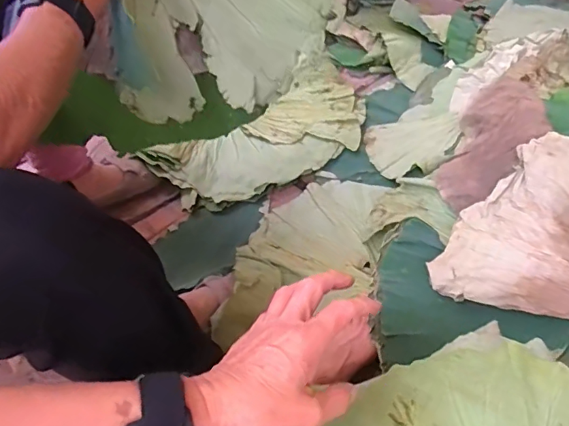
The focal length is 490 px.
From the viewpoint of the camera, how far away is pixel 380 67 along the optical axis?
3.962 ft

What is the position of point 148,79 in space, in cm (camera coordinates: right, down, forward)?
(-15.8, -15.7, 60.0)

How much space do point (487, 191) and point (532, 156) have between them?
0.241 ft

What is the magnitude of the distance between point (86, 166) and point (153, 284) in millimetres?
536

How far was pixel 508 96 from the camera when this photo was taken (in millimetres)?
773

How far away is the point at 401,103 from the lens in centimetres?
109.9

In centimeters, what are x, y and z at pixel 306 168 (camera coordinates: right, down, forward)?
(4.4, -8.3, 92.7)

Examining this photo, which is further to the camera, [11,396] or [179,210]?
[179,210]

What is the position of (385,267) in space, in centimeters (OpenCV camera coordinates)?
(13.8, 7.4, 64.9)

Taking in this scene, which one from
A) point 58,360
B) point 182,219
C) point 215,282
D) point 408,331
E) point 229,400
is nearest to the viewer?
point 229,400

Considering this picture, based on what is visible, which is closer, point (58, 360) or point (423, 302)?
point (58, 360)

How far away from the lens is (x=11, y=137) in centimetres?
40.4

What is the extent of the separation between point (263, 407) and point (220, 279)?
0.411 metres

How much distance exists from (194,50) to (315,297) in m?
0.438

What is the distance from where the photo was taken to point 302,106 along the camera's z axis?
1086 millimetres

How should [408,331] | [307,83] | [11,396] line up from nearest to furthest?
[11,396] < [408,331] < [307,83]

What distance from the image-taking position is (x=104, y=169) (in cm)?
87.3

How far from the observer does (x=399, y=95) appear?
3.705ft

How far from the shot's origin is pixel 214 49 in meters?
0.642

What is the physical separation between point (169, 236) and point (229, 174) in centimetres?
16.5

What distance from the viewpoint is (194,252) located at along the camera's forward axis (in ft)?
2.636

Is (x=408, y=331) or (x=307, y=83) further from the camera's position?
(x=307, y=83)

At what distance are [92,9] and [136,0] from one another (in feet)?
0.346
